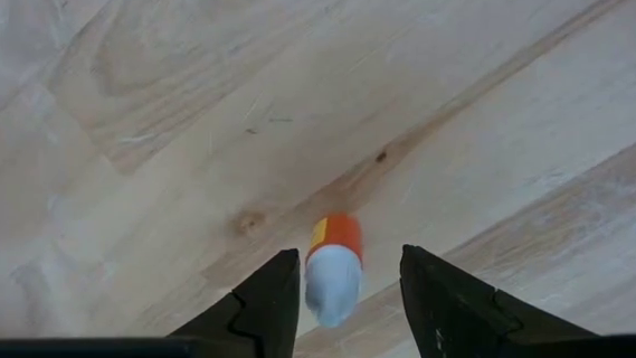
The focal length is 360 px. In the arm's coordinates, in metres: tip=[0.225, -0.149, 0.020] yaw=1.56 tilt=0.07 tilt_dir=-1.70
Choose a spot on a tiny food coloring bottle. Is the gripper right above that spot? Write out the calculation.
Tiny food coloring bottle: at (335, 239)
Going straight down, the gripper lands at: (347, 256)
Gap right in the picture ≈ -0.003 m
Gap up in the picture ≈ 0.004 m
Picture right, in the arm's axes = (cos(yaw), sin(yaw)) = (cos(1.56), sin(1.56)) = (0.011, 1.000)
Picture up, in the arm's axes = (-sin(yaw), cos(yaw)) = (-1.000, 0.011)
Move = gap right × picture right + gap up × picture up = -0.003 × (0.011, 1.000) + 0.004 × (-1.000, 0.011) = (-0.004, -0.003) m
Target = tip + move = (0.225, -0.149) + (-0.004, -0.003) = (0.221, -0.152) m
Distance to move = √((-0.004)² + (-0.003)²) = 0.005 m
Lined up (within 0.02 m)? 0.005 < 0.02, so yes
